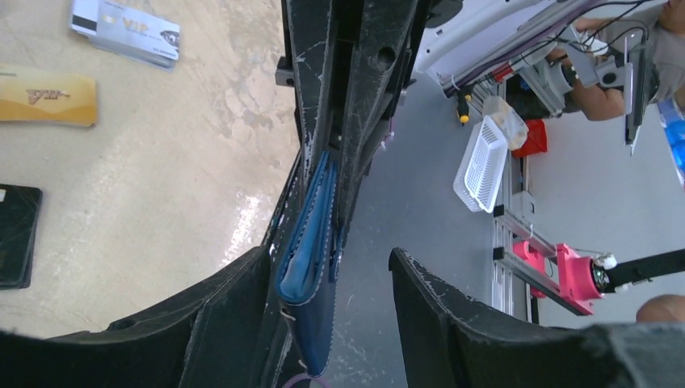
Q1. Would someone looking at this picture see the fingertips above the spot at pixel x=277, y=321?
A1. yes

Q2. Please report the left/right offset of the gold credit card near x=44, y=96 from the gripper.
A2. 295 millimeters left

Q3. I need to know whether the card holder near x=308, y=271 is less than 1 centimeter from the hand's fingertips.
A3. no

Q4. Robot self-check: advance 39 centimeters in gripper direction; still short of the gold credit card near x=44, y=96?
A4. no

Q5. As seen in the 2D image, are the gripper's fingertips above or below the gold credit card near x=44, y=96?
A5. below

